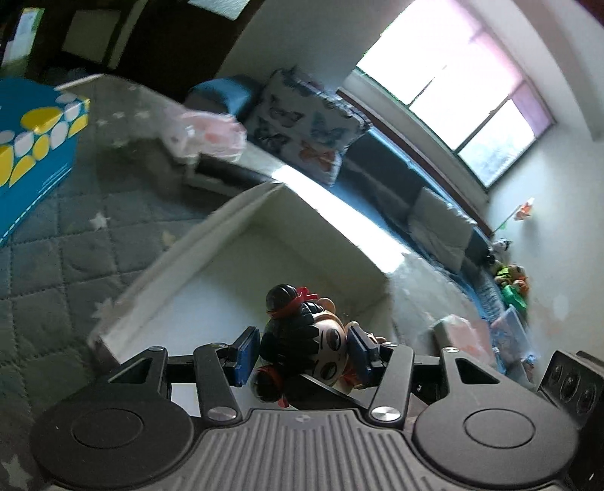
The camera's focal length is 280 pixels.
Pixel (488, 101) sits 2052 mm from the camera.
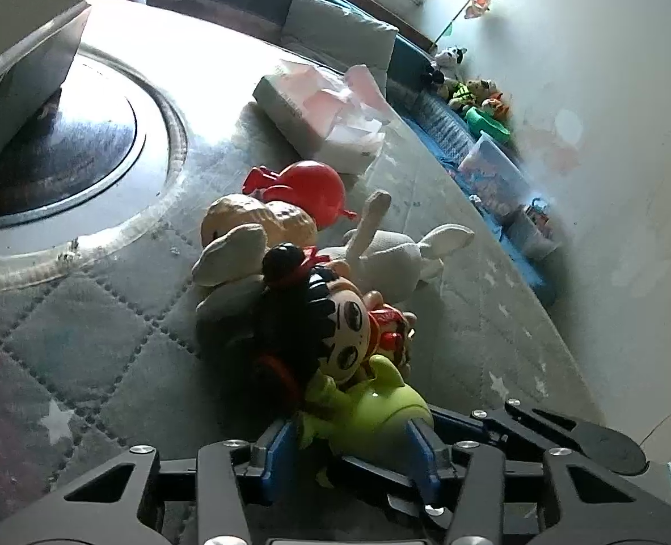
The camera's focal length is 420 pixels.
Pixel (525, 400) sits 344 mm from the camera.
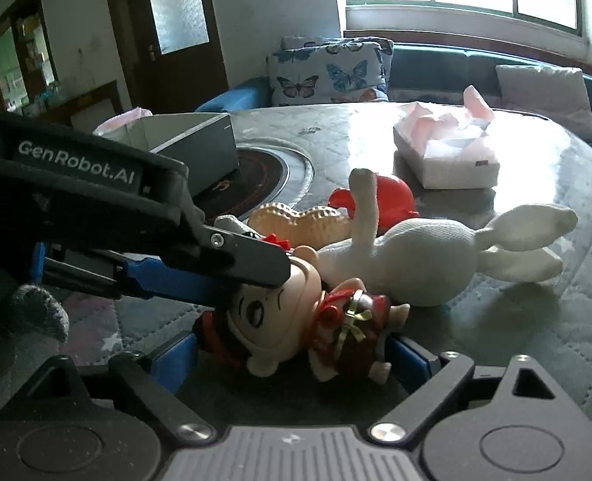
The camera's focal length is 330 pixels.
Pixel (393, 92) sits 1664 mm from the camera.
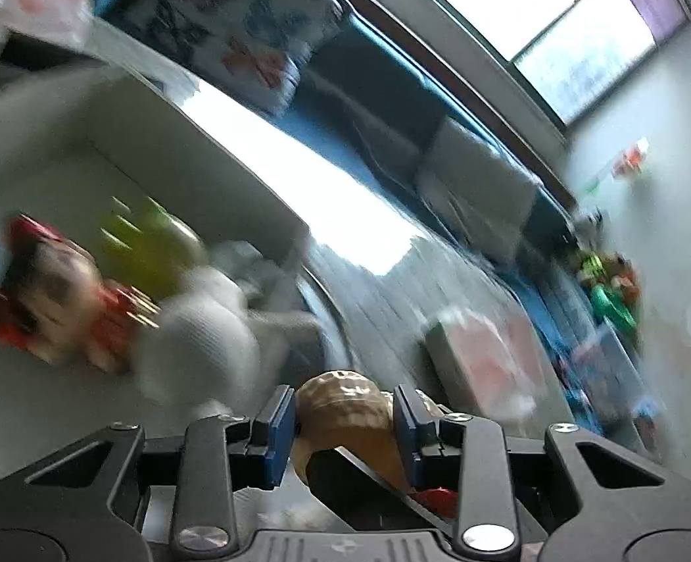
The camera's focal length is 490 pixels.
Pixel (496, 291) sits 789 mm from the camera.
